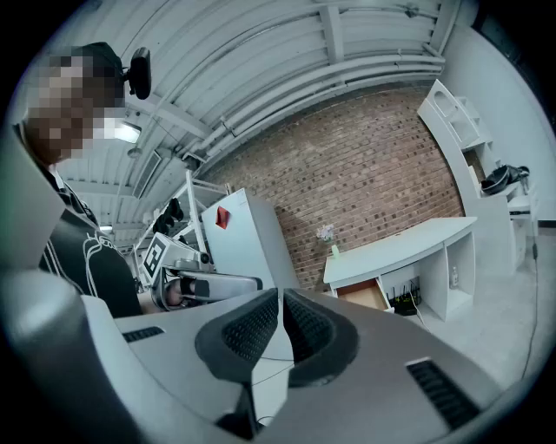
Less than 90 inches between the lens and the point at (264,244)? yes
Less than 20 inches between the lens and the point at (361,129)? no
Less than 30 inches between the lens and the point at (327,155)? no
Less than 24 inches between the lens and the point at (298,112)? no
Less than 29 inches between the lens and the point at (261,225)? no
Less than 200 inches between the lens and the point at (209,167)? yes
